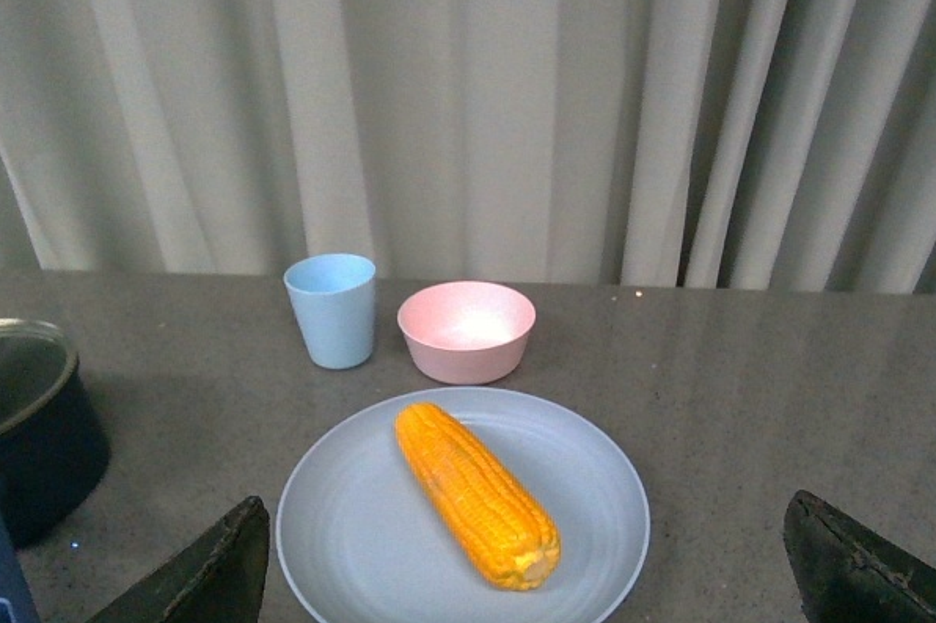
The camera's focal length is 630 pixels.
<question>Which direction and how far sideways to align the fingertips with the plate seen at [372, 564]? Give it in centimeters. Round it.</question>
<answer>7 centimeters to the left.</answer>
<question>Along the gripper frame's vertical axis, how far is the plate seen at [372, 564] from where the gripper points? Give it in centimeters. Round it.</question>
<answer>22 centimeters down.</answer>
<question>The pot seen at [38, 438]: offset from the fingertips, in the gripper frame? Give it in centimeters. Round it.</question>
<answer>It's 28 centimeters to the left, 16 centimeters down and 23 centimeters forward in the gripper's frame.</answer>
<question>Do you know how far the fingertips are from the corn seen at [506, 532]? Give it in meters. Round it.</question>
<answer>0.25 meters.</answer>
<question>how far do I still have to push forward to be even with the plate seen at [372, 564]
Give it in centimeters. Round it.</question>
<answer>19 centimeters.</answer>
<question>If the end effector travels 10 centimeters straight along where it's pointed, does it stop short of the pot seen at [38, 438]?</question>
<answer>Yes.</answer>
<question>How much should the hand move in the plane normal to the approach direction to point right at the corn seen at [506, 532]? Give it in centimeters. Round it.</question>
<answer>1 centimeter to the right and 18 centimeters down.</answer>
